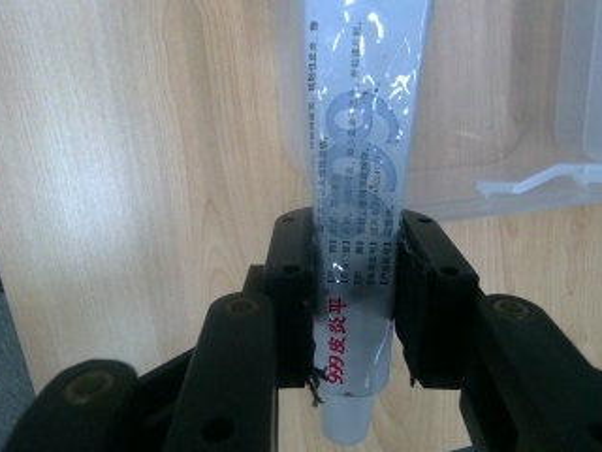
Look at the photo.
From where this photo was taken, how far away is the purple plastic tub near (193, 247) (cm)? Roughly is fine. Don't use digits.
not in view
